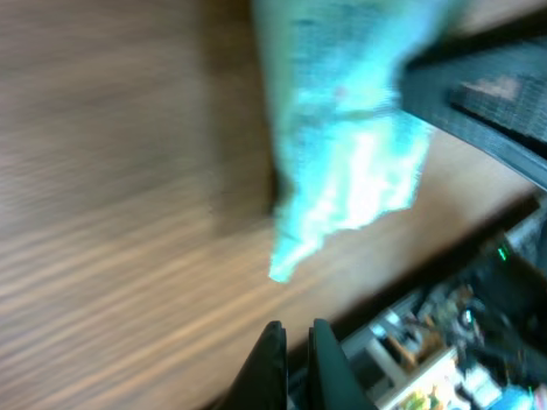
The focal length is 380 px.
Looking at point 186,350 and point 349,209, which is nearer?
point 349,209

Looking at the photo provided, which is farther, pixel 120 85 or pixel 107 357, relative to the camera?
pixel 107 357

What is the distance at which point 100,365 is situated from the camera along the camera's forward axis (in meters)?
0.172

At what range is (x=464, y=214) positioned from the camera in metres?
0.303

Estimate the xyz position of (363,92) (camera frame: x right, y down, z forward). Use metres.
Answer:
(0.026, -0.033, 0.109)

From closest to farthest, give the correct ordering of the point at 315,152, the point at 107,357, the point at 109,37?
the point at 109,37 → the point at 315,152 → the point at 107,357

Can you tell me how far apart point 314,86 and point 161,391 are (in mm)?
196

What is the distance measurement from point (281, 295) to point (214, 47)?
152 mm

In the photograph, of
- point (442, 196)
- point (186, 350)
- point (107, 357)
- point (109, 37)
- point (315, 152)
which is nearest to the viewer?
point (109, 37)

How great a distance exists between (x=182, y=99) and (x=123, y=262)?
6.5cm

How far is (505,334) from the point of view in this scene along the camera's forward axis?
0.345 m

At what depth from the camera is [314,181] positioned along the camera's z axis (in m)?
0.126

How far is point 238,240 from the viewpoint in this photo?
0.165m

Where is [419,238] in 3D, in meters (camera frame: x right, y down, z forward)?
(0.111, 0.025, 0.281)

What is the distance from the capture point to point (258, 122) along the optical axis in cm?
12.8

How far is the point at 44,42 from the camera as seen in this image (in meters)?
0.084

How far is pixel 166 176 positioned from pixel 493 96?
0.104 metres

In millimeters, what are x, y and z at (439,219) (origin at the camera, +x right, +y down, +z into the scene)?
(125, 11, 278)

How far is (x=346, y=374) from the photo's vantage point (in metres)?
0.065

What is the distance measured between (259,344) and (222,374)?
193mm

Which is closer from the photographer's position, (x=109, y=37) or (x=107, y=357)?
(x=109, y=37)

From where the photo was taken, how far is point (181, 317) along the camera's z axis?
0.181 metres
